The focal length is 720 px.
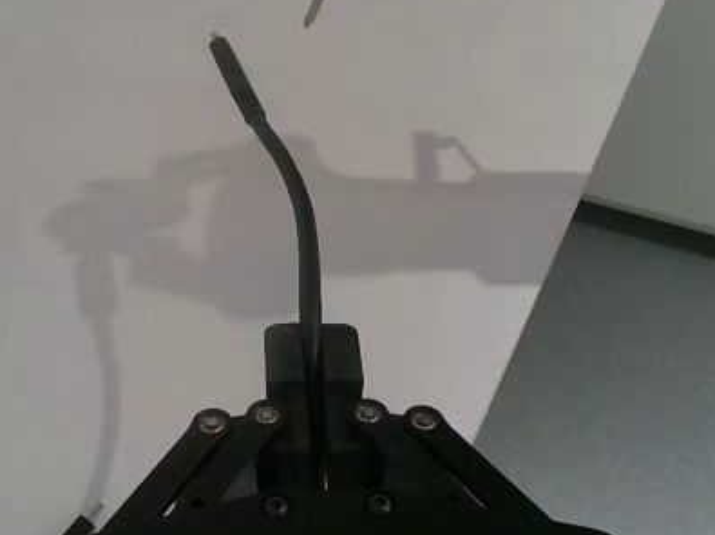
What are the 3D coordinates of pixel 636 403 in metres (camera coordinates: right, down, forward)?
(0.406, 0.202, 1.079)

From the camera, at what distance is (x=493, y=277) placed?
324 mm

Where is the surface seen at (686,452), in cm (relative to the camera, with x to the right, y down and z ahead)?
(46.4, 26.4, 104.2)

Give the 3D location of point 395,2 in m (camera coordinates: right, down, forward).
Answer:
(0.021, -0.157, 0.431)

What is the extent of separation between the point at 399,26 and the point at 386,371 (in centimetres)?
22.4

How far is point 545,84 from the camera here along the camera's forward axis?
398mm

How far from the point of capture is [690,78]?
1.004 metres

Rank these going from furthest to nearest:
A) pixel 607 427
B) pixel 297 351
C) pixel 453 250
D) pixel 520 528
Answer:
pixel 607 427 → pixel 453 250 → pixel 297 351 → pixel 520 528

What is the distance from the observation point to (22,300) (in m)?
0.290

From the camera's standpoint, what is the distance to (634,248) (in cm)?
125.0

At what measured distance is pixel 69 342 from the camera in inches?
11.09

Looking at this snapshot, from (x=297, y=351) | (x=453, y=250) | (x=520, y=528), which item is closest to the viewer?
(x=520, y=528)

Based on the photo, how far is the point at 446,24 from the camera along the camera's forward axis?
425mm

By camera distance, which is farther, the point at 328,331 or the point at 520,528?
the point at 328,331

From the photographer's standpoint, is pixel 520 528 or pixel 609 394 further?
pixel 609 394

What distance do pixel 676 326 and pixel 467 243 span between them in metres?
0.950

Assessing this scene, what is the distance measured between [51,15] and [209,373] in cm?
24.9

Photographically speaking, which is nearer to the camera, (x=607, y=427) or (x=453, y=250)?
(x=453, y=250)

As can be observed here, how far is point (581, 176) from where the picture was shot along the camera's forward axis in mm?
360

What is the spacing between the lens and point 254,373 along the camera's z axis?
0.289 metres

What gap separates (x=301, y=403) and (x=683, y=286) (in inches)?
46.89

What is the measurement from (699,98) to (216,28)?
81.6 centimetres

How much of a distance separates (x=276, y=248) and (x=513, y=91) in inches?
6.36
